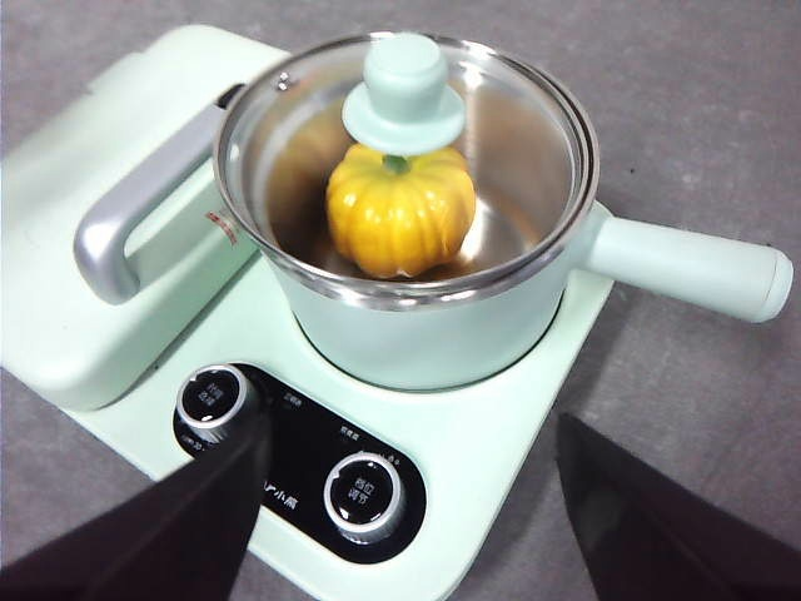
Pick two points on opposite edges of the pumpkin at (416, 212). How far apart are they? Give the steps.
True span ≈ 7.7 cm
Endpoints: (327, 209), (475, 215)
Apparent span = √((475 − 327)² + (215 − 209)²) = 148 px
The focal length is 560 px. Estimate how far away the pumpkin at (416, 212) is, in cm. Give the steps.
Depth = focal length × true span ÷ apparent span = 560 × 7.7 ÷ 148 = 29.1 cm
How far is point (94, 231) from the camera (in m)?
0.254
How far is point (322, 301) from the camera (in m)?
0.224
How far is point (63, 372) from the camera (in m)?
0.260
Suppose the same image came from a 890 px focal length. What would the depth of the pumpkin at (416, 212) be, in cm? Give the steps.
Depth = focal length × true span ÷ apparent span = 890 × 7.7 ÷ 148 = 46.3 cm
